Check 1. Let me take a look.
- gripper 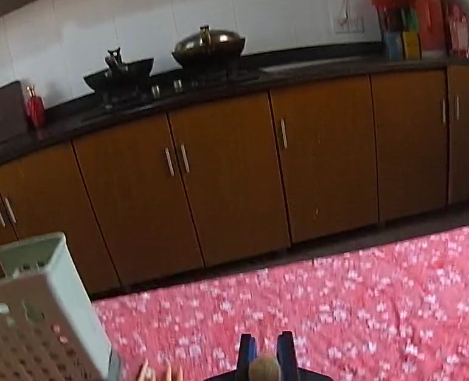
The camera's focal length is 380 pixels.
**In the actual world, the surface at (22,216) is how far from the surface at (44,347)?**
1.33 metres

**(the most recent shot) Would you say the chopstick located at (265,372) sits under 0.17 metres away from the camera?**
Yes

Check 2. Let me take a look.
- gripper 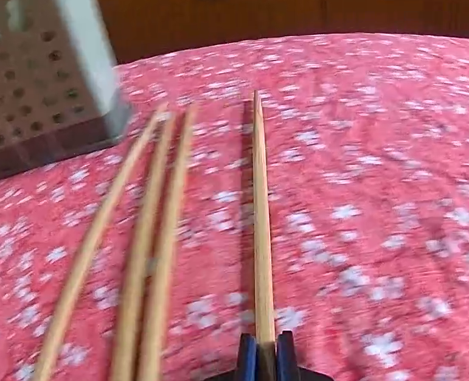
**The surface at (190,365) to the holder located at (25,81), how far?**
0.20 metres

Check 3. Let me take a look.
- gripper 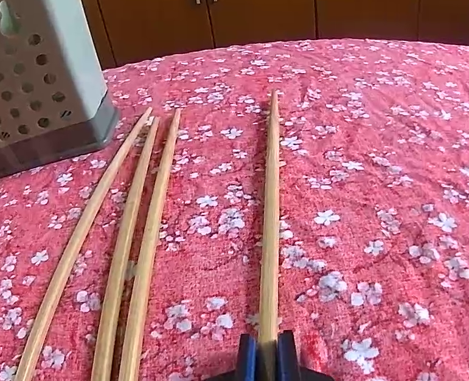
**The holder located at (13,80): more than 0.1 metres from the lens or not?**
Yes

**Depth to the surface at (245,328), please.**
0.13 metres

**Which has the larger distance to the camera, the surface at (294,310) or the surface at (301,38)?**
The surface at (301,38)

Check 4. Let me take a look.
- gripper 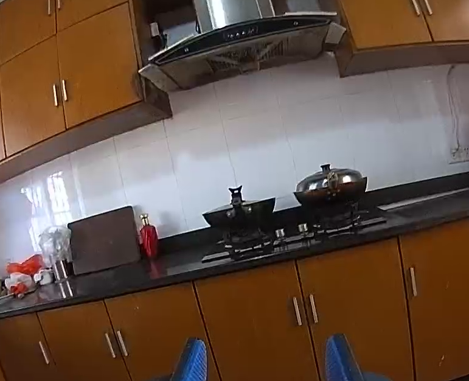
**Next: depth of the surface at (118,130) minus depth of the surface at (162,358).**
0.55 metres

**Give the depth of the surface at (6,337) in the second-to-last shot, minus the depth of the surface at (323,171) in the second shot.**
-0.05 metres

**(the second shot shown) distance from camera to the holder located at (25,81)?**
0.21 metres

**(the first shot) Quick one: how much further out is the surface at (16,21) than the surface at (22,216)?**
0.24 metres

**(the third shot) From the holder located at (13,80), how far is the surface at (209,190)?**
0.15 metres

